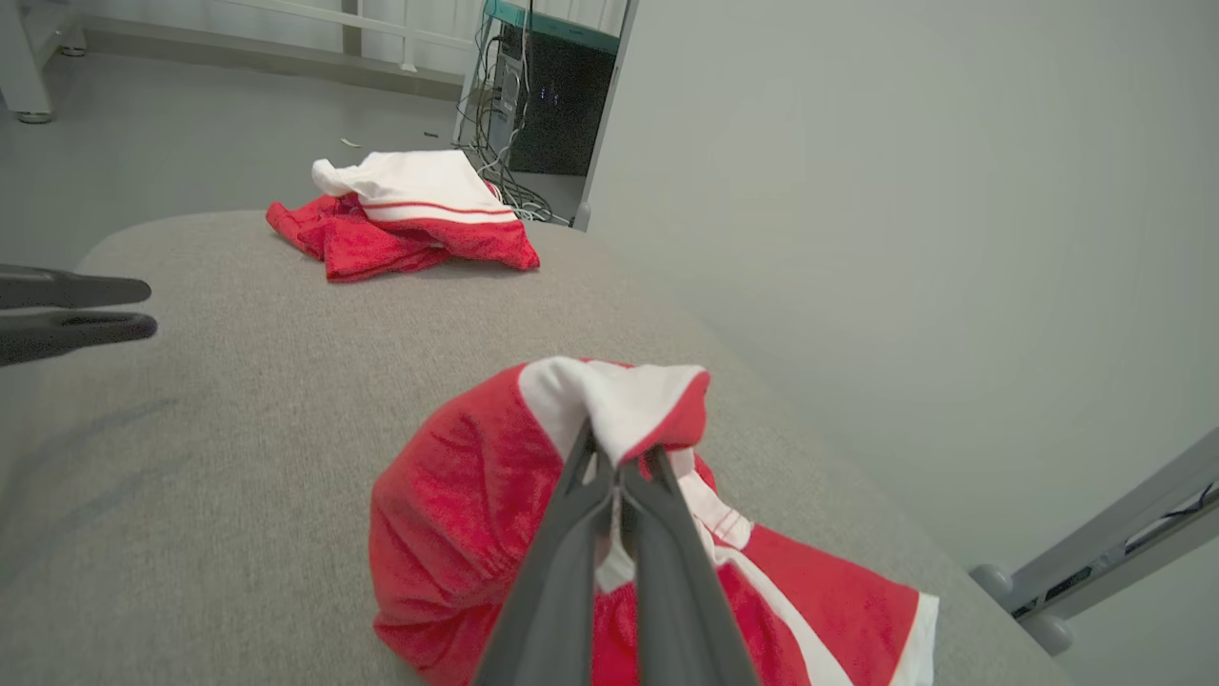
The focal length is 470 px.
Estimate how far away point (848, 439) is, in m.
0.633
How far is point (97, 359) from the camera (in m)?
0.259
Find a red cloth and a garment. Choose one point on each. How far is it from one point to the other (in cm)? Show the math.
Red cloth: at (362, 246), depth: about 35.9 cm
Garment: at (408, 212), depth: about 35.7 cm
Difference across the image: about 4.4 cm
Depth difference = 35.9 - 35.7 = 0.2 cm
Total distance = sqrt(difference across the image^2 + depth difference^2) = sqrt(4.4^2 + 0.2^2) = 4.4 cm
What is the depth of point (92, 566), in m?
0.183
